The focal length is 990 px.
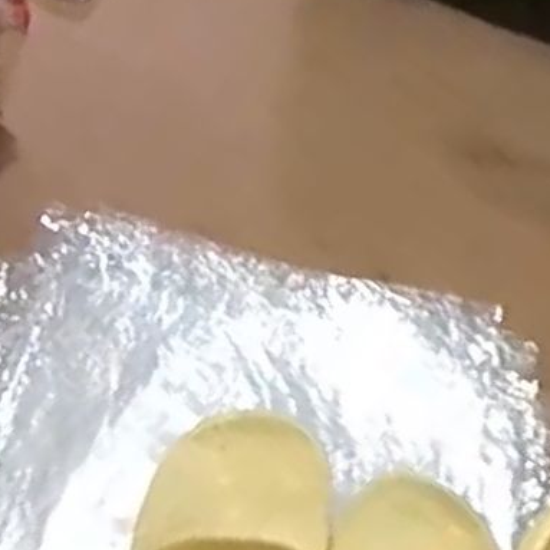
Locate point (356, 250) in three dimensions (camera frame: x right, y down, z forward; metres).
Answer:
(0.064, -0.019, 0.811)

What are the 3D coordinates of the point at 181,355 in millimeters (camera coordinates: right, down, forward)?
(-61, 53, 641)

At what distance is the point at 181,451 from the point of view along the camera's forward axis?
586mm

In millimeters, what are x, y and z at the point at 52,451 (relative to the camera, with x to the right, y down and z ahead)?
(-135, 107, 584)

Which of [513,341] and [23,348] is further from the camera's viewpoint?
[513,341]

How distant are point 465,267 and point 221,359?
9.91 inches

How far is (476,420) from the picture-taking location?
0.652 m

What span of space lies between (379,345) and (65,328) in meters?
0.213

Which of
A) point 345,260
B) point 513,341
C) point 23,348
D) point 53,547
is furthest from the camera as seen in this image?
point 345,260

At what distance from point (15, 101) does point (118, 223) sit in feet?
0.570

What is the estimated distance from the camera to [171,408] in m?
0.616

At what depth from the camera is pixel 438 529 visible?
0.572 meters

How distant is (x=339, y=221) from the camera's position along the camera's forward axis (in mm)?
817

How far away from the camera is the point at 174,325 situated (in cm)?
65.5

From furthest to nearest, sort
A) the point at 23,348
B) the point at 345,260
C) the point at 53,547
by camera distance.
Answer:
1. the point at 345,260
2. the point at 23,348
3. the point at 53,547

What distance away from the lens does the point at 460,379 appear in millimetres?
669

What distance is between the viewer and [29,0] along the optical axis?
86.2 centimetres

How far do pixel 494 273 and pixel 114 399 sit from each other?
13.56 inches

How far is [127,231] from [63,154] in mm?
119

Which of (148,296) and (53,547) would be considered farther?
(148,296)

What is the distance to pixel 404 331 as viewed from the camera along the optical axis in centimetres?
69.1

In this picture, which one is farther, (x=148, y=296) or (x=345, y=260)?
(x=345, y=260)

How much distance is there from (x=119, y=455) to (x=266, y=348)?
130 mm
